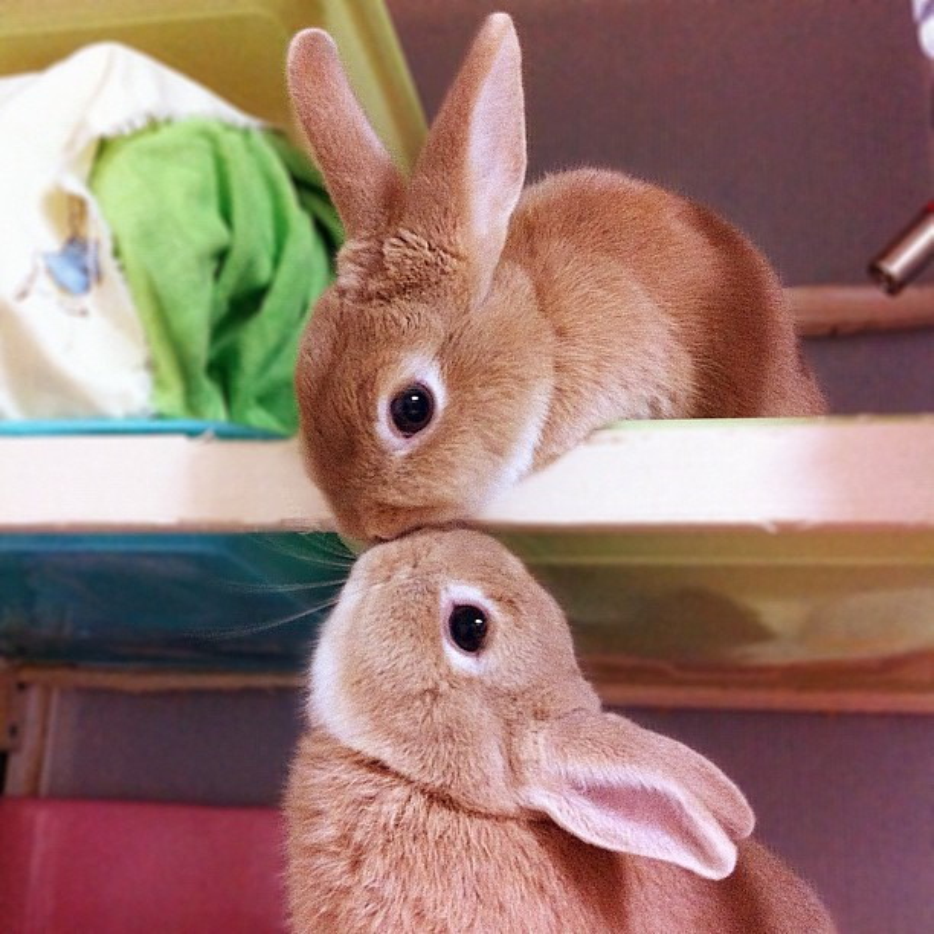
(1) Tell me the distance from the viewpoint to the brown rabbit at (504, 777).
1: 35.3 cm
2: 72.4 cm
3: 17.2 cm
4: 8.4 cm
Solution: 1
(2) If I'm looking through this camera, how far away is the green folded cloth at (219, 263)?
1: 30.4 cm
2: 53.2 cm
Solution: 2
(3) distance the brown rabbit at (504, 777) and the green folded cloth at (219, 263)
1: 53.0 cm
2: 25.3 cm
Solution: 2
